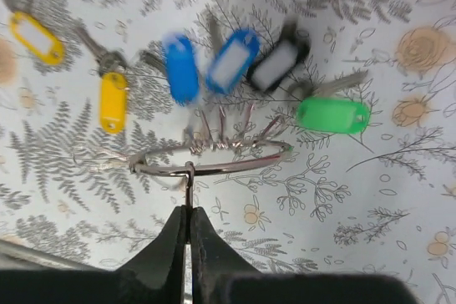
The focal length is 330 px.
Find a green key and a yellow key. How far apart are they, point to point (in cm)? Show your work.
Green key: pixel (326, 114), depth ≈ 21.9 cm
Yellow key: pixel (26, 28), depth ≈ 25.3 cm
Gap across the image ≈ 23.2 cm
Depth gap = 25.3 − 21.9 = 3.4 cm
Straight-line distance = √(gap across the image² + depth gap²) = √(23.2² + 3.4²) = 23.4 cm
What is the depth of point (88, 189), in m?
0.293
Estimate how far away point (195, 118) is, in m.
0.251
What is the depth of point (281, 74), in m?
0.226
